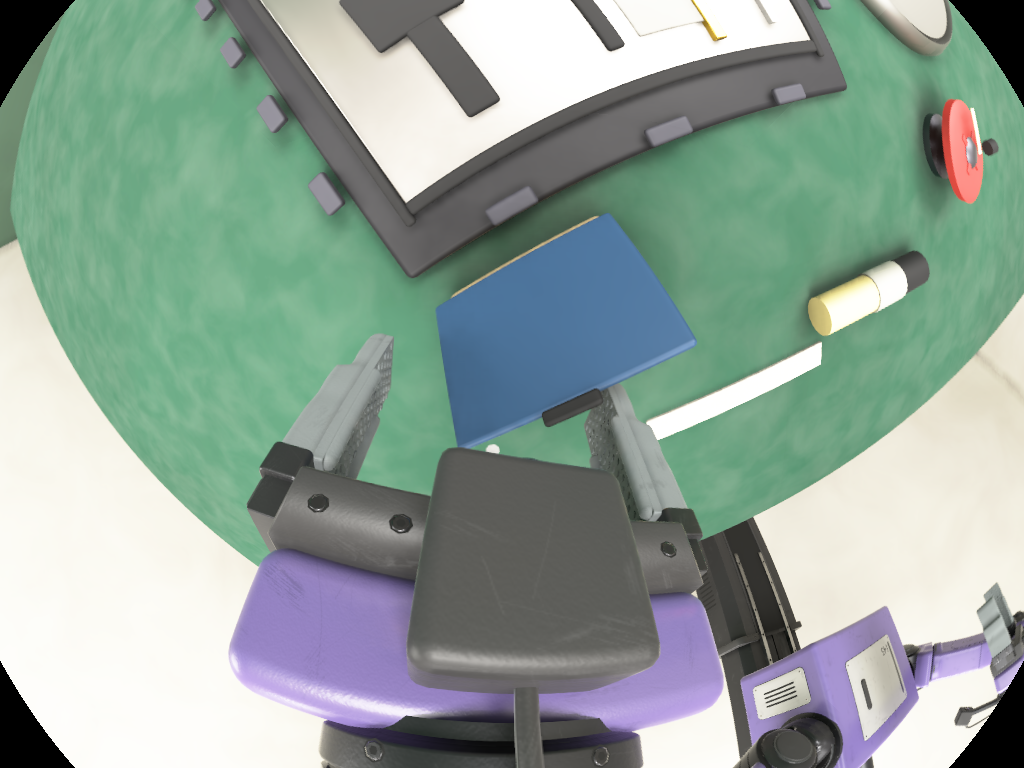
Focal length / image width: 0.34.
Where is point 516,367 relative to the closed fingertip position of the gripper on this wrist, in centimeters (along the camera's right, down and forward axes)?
(0.9, -0.6, -2.3)

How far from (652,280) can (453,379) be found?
91mm

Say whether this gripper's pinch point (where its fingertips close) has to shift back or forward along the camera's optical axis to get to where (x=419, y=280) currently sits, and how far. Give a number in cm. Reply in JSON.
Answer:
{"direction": "forward", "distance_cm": 3.3}

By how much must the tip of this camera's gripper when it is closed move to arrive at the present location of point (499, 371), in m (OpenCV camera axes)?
(0.003, -0.005, -0.019)

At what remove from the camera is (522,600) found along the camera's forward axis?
3.6cm

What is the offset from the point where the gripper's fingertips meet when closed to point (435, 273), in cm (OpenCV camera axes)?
(-3.6, -6.3, 3.1)

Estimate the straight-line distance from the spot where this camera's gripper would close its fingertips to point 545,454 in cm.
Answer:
12.1

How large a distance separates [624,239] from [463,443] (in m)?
0.107

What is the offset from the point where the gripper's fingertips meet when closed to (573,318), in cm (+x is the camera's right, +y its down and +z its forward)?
(3.1, -2.5, -2.7)

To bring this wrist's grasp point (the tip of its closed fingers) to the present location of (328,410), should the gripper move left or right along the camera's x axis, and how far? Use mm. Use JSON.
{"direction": "left", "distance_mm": 48}

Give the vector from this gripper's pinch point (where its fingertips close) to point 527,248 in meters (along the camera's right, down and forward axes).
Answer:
(0.016, -0.073, 0.022)

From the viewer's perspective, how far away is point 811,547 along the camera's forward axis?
2.832 feet

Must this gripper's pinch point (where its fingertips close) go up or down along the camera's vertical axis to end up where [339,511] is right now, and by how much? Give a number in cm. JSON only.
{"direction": "down", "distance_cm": 2.6}

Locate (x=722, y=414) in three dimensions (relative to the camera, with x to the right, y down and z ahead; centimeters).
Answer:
(16.3, 2.4, 23.7)

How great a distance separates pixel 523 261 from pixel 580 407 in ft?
0.256

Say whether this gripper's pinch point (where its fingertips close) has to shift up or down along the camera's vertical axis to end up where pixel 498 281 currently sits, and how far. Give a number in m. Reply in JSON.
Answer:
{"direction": "up", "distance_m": 0.047}

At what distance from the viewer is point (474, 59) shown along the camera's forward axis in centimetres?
11.5

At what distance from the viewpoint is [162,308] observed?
0.646ft

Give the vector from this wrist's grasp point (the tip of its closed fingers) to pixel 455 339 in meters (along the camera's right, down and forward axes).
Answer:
(-0.018, -0.020, -0.001)

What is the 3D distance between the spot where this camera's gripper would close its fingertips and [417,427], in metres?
0.117
